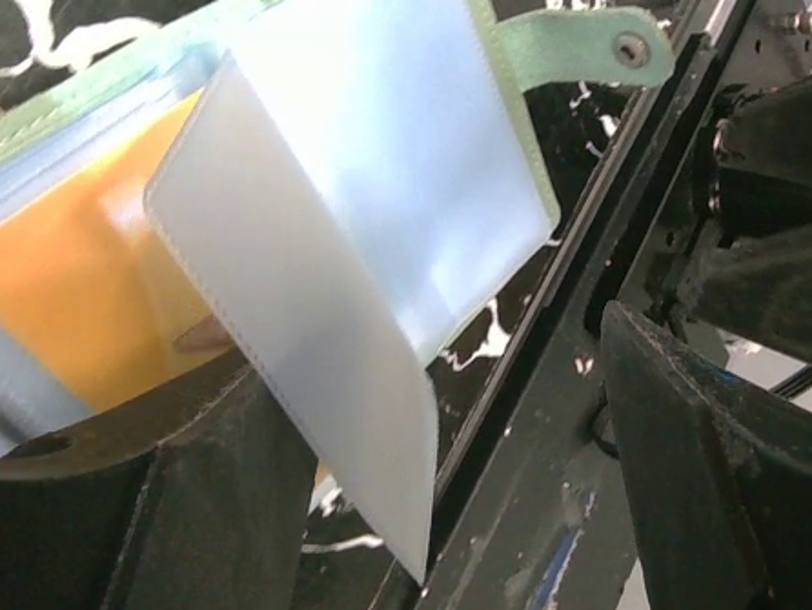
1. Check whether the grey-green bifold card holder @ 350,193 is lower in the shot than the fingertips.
No
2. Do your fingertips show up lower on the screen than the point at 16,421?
No
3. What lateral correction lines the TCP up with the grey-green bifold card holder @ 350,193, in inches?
Left 1.0 inches
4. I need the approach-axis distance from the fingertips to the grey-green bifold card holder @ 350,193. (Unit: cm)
2.4 centimeters
